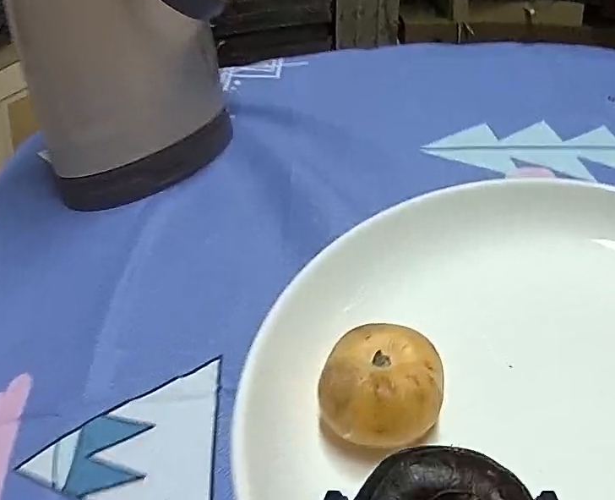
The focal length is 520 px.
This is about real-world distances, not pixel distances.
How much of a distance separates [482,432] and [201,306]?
154mm

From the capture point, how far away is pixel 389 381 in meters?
0.156

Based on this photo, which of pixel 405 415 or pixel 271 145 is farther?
pixel 271 145

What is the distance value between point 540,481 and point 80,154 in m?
0.363

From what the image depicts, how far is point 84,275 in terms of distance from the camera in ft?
1.024

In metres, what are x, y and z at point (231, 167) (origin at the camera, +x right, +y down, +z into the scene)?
(-0.058, -0.062, 0.385)

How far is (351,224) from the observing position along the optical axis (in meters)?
0.294

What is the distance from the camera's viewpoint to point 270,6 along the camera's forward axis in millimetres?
1235

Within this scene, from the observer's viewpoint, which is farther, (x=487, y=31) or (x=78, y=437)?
(x=487, y=31)

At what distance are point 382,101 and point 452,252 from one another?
0.245 metres

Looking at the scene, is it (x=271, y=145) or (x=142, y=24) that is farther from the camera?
(x=271, y=145)

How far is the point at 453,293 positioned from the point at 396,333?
2.43 inches

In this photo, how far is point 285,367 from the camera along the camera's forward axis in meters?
0.180

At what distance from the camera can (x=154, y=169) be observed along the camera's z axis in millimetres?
374

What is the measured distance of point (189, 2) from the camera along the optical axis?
1.051ft

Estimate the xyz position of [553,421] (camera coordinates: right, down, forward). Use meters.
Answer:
(0.088, 0.061, 0.164)

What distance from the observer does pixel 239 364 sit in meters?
0.226
